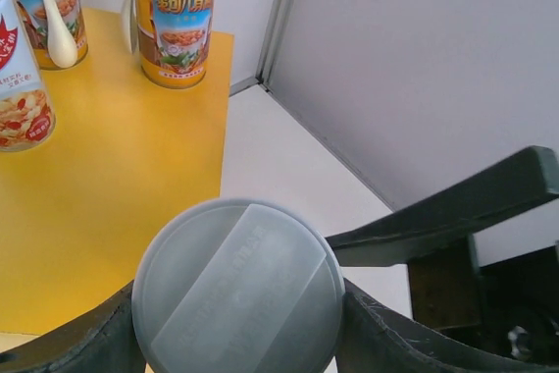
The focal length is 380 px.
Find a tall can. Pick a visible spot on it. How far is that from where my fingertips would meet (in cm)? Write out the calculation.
Where the fingertips would meet: at (242, 284), depth ≈ 14.9 cm
Tall can: at (174, 26), depth ≈ 31.3 cm
Forward = object depth - fingertip depth = 31.3 - 14.9 = 16.4 cm
Right of the fingertips ≈ -5.9 cm
Down from the fingertips ≈ -19.1 cm
Total distance = √(forward² + right² + down²) = √(16.4² + (-5.9)² + (-19.1)²) = 25.9 cm
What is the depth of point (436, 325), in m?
0.194
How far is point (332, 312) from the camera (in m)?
0.119
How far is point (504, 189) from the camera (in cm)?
14.4
